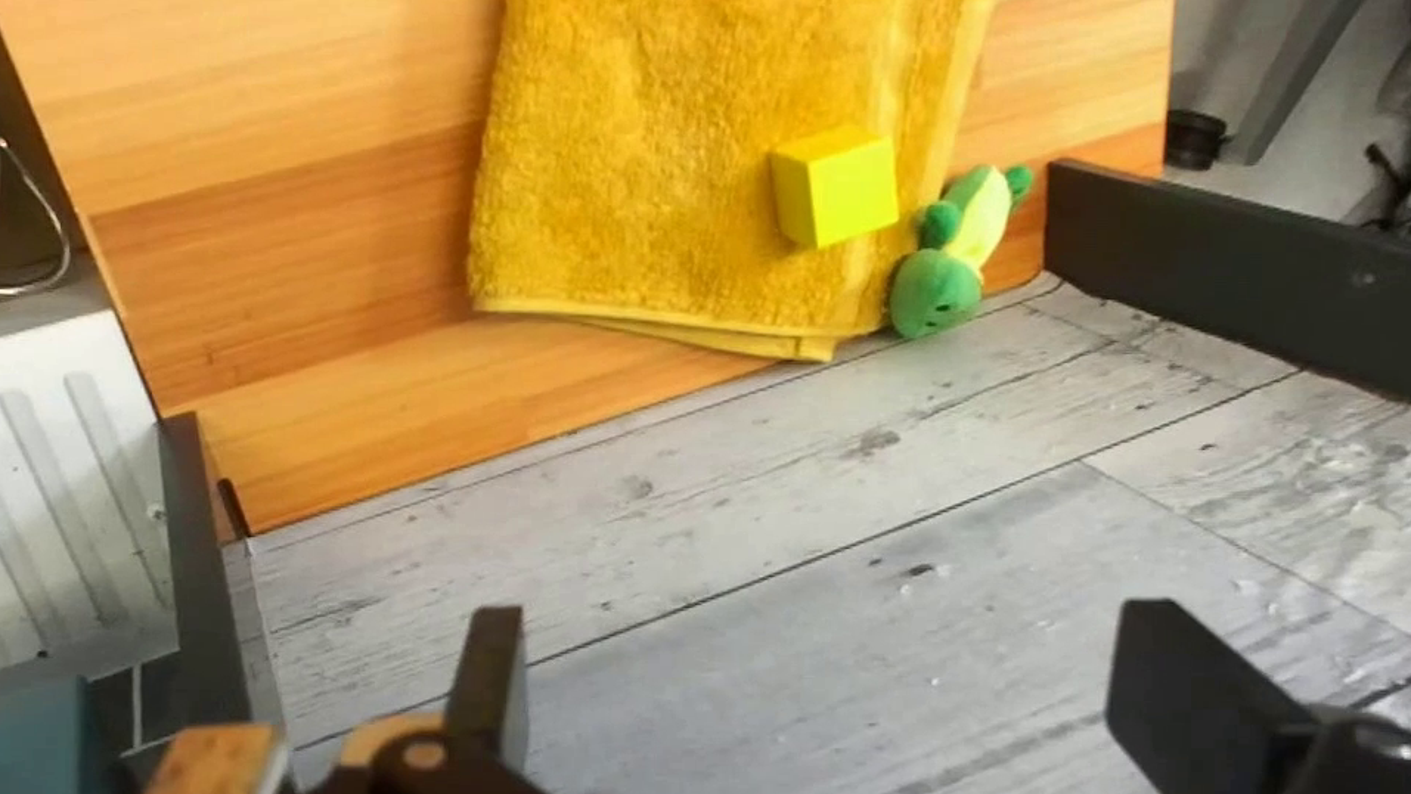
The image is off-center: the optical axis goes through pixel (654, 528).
Give me the signed offset of the plush toy from the camera along each of the axes x right, y up, z backward, in cm.
Answer:
(10.6, 9.2, -38.6)
